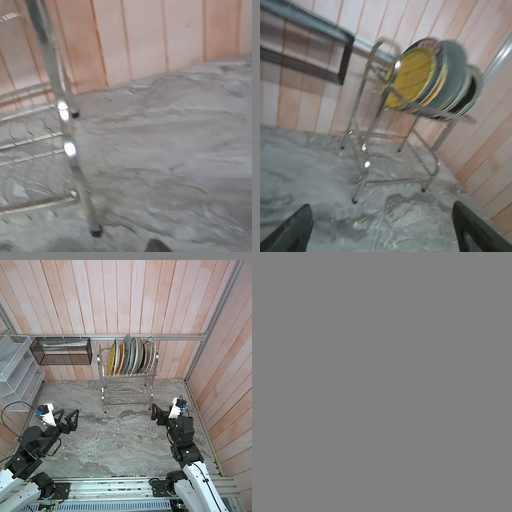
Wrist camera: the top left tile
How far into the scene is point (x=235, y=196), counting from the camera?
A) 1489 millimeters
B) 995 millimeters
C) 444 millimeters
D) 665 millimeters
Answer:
C)
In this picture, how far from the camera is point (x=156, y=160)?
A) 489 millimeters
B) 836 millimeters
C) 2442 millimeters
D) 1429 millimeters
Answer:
A)
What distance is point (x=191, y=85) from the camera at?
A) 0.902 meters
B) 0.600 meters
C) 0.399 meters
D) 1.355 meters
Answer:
B)
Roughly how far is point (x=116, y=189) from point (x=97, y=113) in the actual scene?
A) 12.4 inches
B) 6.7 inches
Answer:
B)
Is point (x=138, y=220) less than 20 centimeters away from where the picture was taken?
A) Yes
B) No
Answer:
B)
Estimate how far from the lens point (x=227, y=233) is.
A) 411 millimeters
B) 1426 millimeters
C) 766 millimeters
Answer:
A)
